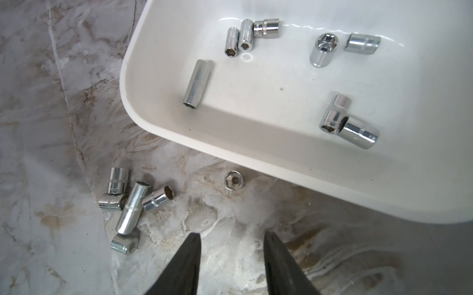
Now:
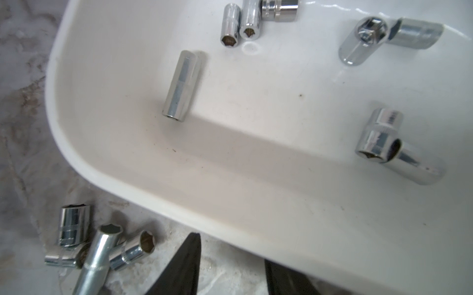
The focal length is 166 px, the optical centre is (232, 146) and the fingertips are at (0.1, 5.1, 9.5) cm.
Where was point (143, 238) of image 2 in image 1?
[166, 189]
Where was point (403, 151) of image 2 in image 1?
[349, 123]
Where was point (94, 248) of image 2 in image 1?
[133, 195]
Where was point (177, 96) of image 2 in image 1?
[193, 90]
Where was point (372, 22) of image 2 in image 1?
[327, 36]
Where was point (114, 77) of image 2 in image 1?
[154, 76]
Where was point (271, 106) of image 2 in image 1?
[260, 97]
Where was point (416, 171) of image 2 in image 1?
[359, 138]
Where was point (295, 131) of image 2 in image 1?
[277, 114]
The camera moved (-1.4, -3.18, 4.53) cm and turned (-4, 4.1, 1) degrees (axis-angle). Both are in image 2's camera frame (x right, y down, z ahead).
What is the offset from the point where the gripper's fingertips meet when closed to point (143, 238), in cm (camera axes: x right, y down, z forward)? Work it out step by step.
Match in image 1: (166, 189)
Lens distortion: small
Corrected for the turn = (166, 189) rotated by (4, -4.1, -1) degrees = (154, 179)
Parallax in y = 179 - 238 = -59 px
Pixels from centre = 179 - 146 = 33 px
Depth = (focal length * move down - pixels from centre * move ahead) / parallax = (166 * (-3.18) - 33 * 4.53) / (-59) = (-527.88 - 149.49) / (-59) = -677.37 / (-59) = 11.5 cm
Right of the camera ≈ -6.2 cm
Down from the camera ≈ 5.9 cm
Offset = (right, down, depth) - fingertips = (-6.2, 5.9, 11.5) - (0.1, 5.1, 9.5) = (-6.3, 0.8, 2.0) cm
Between the fingers? no
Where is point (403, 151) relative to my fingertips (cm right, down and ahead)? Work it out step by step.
Match in image 1: (349, 123)
Lens distortion: small
Corrected for the turn = (349, 123) rotated by (4, -4.1, -1) degrees = (333, 111)
Parallax in x = 333 - 403 = -70 px
Pixels from centre = 333 - 232 = 101 px
Depth = (focal length * move right - pixels from centre * move ahead) / parallax = (166 * (-1.4) - 101 * 4.53) / (-70) = (-232.4 - 457.53) / (-70) = -689.93 / (-70) = 9.9 cm
Right of the camera = (x - centre x) * depth / focal length = (403 - 232) * 9.9 / 166 = 10.2 cm
Down from the camera = (y - centre y) * depth / focal length = (151 - 146) * 9.9 / 166 = 0.3 cm
Offset = (right, down, depth) - fingertips = (10.2, 0.3, 9.9) - (0.1, 5.1, 9.5) = (10.1, -4.8, 0.4) cm
Between the fingers? no
